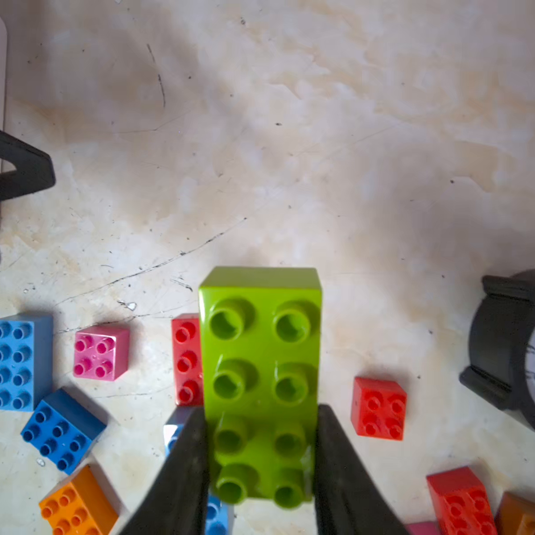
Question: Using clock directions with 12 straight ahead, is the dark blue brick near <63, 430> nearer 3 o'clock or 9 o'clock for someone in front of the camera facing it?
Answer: 3 o'clock

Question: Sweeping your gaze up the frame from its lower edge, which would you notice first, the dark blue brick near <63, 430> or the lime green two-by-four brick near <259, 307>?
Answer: the dark blue brick

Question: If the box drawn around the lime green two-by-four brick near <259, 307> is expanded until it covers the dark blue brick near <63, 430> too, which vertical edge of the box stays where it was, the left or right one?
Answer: right

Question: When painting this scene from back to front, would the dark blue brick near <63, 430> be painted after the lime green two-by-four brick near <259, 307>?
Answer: no

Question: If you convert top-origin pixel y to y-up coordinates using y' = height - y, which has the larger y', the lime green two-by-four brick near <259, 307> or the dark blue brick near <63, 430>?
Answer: the lime green two-by-four brick

